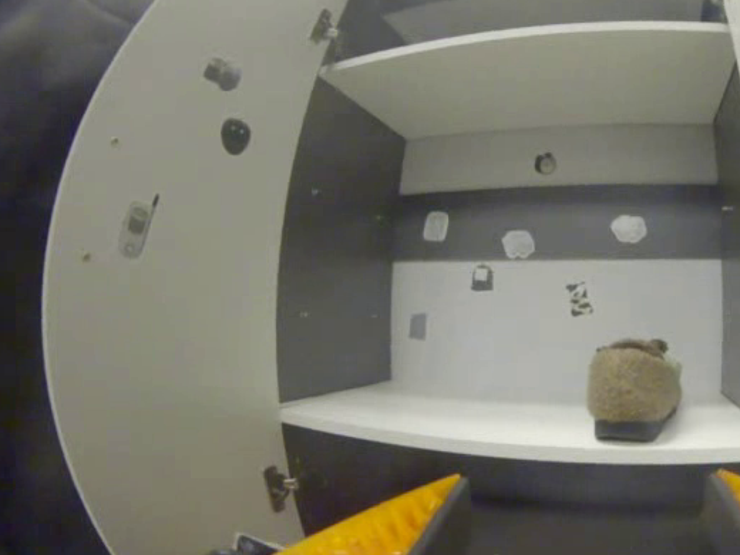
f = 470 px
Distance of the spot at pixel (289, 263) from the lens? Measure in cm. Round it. 53 centimetres
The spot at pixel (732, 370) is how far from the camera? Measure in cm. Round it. 40 centimetres
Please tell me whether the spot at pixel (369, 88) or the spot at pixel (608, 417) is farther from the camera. The spot at pixel (369, 88)
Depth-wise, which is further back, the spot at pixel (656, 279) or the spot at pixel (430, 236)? The spot at pixel (430, 236)
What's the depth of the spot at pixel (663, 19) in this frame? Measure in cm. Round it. 46 centimetres
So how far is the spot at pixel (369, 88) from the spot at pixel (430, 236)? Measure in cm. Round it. 27 centimetres
